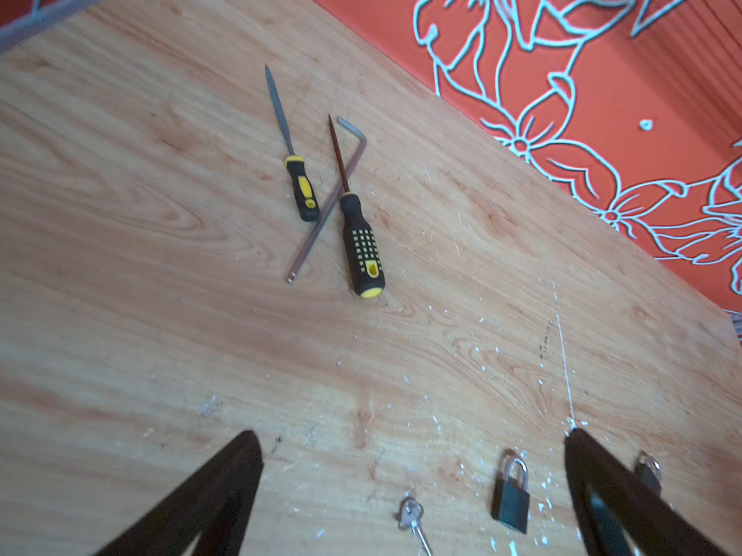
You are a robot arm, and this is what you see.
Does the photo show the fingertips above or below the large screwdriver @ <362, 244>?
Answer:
below
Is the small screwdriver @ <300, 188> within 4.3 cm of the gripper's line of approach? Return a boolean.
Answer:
false
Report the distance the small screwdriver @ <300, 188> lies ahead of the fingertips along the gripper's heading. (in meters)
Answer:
0.215 m
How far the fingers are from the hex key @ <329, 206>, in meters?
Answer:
0.239 m
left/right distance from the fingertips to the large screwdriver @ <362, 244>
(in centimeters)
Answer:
3.8 cm to the left
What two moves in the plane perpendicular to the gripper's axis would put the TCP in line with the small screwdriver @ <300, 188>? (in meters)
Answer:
0.093 m to the left, then 0.022 m up
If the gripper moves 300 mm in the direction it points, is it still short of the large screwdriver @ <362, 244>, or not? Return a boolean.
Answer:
false
